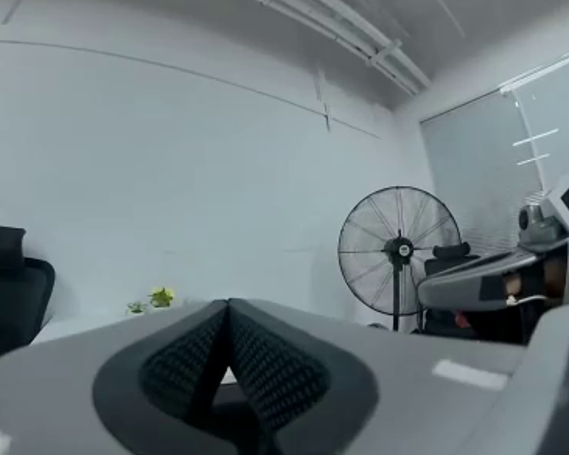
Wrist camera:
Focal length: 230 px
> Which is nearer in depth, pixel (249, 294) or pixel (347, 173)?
Pixel (249, 294).
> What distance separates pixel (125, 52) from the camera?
3.0 feet.
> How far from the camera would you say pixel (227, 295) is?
4.1 feet.
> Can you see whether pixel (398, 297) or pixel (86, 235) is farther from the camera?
Pixel (398, 297).
